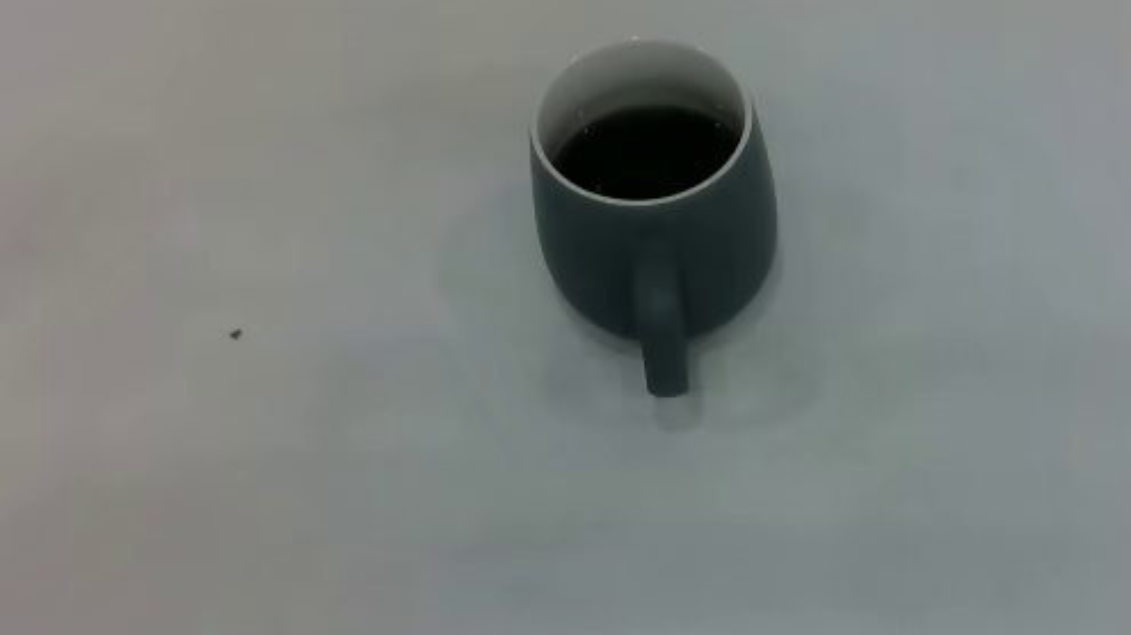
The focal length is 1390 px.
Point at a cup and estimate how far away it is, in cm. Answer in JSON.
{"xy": [663, 254], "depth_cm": 49.4}
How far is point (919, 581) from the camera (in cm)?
50.0
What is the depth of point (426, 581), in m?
0.505
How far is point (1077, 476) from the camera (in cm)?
51.9
